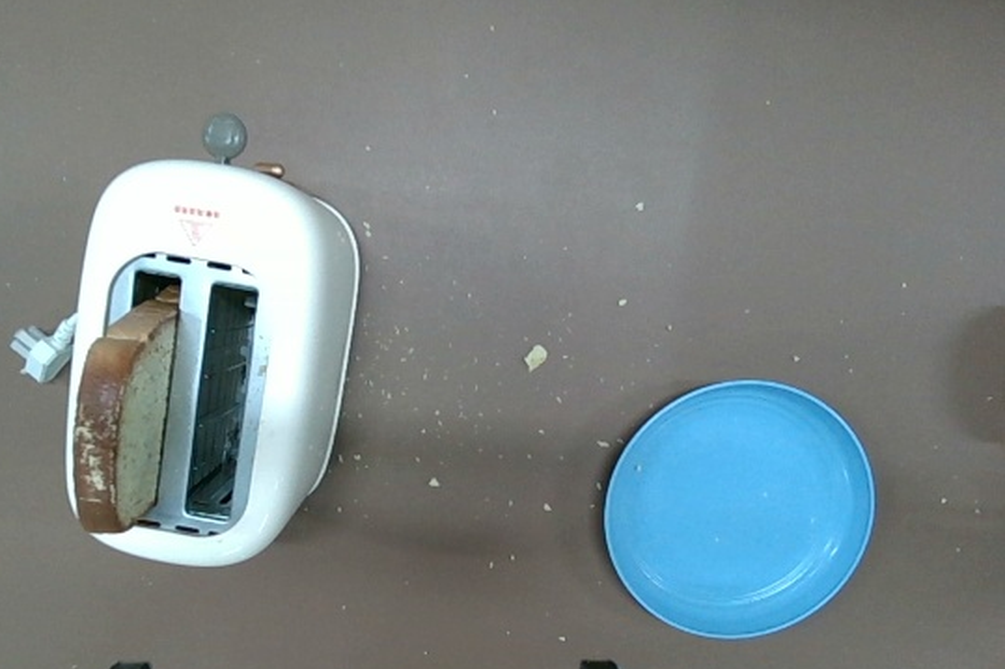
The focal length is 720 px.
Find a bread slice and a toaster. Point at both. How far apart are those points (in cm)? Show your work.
Bread slice: at (125, 416), depth ≈ 32.5 cm
Toaster: at (213, 386), depth ≈ 41.7 cm
Gap in the image plane ≈ 2.1 cm
Depth gap = 41.7 − 32.5 = 9.2 cm
Straight-line distance = √(gap in the image plane² + depth gap²) = √(2.1² + 9.2²) = 9.4 cm
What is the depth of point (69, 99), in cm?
51.5
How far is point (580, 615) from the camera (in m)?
0.569
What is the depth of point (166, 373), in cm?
37.9
